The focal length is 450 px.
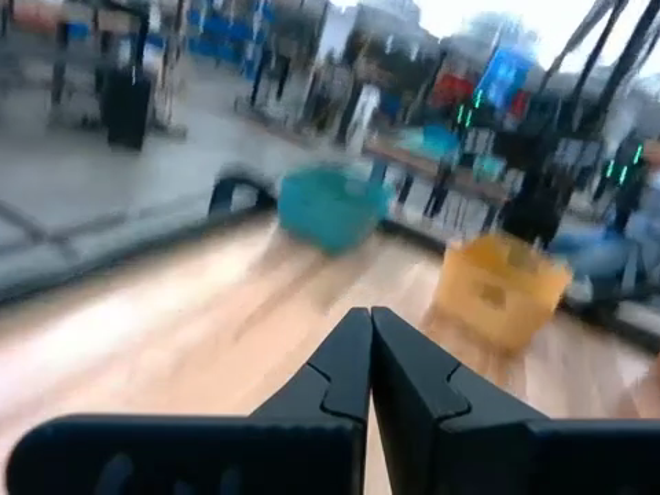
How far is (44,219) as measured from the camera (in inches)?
84.97

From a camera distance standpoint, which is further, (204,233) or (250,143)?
(250,143)

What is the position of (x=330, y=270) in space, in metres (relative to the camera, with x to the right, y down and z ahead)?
(0.001, 0.030, 0.587)

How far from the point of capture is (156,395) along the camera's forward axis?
312 mm

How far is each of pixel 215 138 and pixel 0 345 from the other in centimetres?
436.7

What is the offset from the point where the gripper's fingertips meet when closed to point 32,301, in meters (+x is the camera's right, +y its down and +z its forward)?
(-0.251, 0.024, 0.247)

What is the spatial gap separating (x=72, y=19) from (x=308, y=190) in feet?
11.550

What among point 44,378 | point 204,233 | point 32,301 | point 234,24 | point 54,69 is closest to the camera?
point 44,378

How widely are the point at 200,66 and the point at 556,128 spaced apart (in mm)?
4898

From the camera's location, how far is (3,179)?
2.366 m

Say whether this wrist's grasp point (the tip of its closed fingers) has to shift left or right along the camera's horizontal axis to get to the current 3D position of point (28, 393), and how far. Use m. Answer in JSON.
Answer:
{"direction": "left", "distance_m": 0.202}

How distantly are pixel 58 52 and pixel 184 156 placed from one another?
109.1cm

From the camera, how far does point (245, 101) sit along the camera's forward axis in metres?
4.876

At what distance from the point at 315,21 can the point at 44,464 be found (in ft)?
16.033

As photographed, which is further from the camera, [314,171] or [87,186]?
[87,186]

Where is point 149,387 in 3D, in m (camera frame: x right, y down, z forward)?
(-0.129, 0.100, 0.316)

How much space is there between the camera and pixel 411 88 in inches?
169.30

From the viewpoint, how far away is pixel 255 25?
4551 millimetres

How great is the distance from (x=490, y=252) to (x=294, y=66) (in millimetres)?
4375

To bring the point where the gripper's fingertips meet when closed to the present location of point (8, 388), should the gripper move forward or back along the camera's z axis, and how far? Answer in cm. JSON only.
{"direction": "forward", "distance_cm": 17.1}

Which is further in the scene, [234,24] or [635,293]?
[234,24]

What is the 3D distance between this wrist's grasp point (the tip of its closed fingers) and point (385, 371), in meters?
0.026

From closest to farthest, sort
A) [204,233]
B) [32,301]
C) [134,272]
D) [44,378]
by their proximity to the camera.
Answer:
1. [44,378]
2. [32,301]
3. [134,272]
4. [204,233]

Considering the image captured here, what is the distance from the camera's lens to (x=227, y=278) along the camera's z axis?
0.487 metres

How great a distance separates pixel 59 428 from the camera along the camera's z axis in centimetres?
3.4

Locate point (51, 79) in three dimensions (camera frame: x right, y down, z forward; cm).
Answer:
(-214.7, -129.8, 342.3)

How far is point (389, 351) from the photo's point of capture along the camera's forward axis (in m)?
0.081
